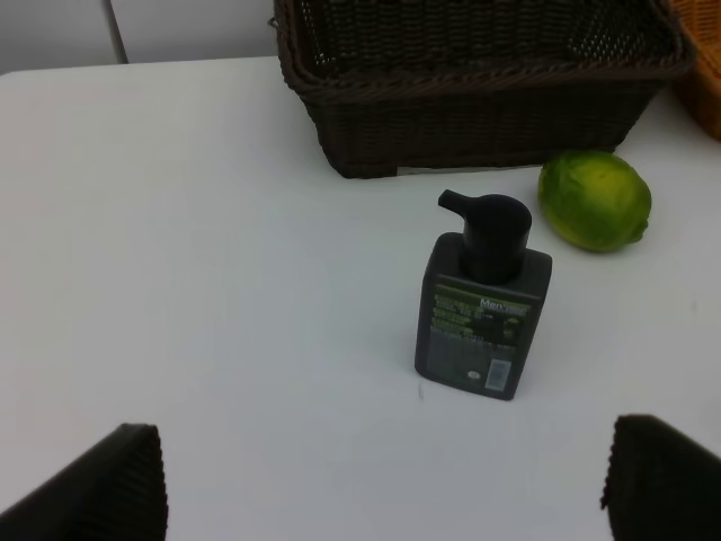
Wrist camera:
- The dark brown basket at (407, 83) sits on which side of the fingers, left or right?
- From what I can see, right.
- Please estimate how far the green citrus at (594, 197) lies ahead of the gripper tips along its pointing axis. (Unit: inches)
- Approx. 13.4 inches.
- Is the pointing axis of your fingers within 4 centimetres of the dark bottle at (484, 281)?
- No.
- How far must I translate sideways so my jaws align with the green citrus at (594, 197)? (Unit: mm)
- 151 millimetres to the right, more or less.
